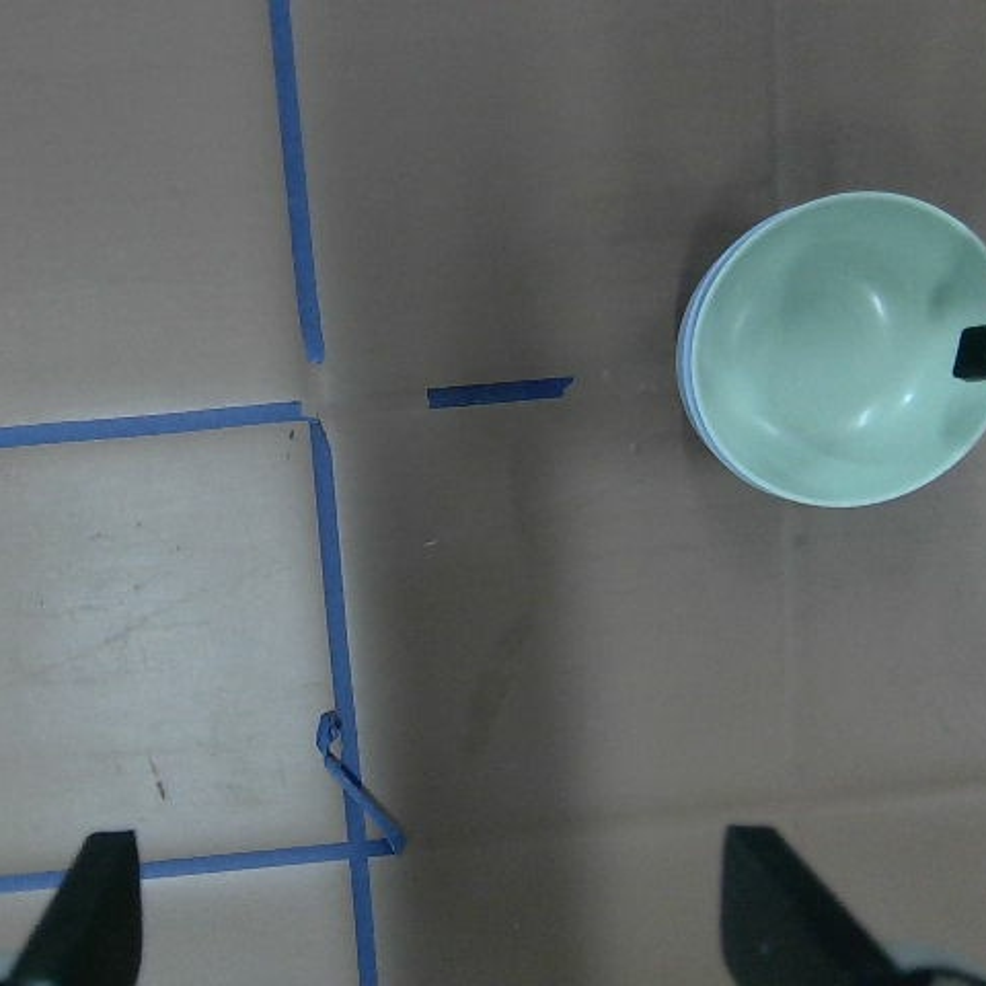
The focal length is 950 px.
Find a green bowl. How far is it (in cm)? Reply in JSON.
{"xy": [820, 327], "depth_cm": 47.1}
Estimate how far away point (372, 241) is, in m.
0.47
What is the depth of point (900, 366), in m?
0.46
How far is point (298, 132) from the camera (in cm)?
46.1
